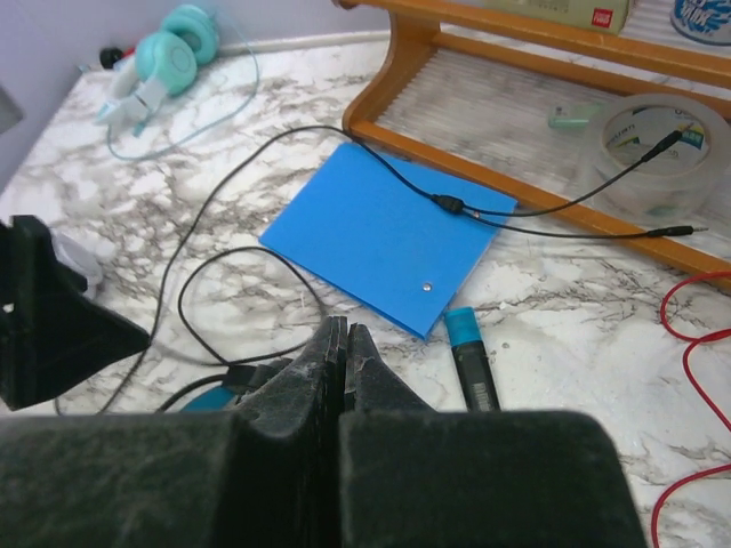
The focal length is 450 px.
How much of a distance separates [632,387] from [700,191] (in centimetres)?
16.7

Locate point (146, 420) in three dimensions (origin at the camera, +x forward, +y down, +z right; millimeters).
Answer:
(34, 11, -17)

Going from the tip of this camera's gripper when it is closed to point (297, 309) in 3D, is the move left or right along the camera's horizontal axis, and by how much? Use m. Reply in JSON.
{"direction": "left", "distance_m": 0.066}

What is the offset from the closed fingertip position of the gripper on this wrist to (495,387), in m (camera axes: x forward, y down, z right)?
(0.214, 0.070, 0.108)

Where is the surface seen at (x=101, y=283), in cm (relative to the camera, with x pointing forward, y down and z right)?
(53.0, 0.8, -32.0)

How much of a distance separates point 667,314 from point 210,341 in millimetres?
418

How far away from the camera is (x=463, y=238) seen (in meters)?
0.42

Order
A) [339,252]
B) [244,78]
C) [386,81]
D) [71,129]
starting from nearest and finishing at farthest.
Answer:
1. [339,252]
2. [386,81]
3. [244,78]
4. [71,129]

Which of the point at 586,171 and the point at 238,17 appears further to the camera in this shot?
the point at 238,17

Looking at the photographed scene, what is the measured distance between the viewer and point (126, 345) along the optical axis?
28.5 centimetres

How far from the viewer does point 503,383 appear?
1.212 feet

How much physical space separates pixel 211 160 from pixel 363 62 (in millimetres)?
246

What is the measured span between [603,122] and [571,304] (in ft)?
0.54

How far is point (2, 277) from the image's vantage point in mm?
214

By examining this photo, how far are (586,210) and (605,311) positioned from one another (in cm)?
9.2

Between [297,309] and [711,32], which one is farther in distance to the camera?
[297,309]

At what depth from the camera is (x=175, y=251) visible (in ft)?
1.73

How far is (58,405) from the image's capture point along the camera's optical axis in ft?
1.52

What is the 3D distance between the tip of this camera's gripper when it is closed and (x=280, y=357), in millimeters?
290

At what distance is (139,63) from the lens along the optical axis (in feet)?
2.06

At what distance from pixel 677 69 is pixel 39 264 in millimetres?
385

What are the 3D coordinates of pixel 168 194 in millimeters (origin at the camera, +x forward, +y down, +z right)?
(577, -107, -260)

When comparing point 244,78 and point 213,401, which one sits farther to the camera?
point 244,78

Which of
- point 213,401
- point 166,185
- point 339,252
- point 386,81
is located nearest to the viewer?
point 213,401

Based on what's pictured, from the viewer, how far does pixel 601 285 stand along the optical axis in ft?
1.27

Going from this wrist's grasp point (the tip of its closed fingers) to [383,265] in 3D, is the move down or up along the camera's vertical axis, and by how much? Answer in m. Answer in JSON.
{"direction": "up", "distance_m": 0.031}

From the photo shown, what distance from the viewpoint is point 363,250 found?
44.8 centimetres
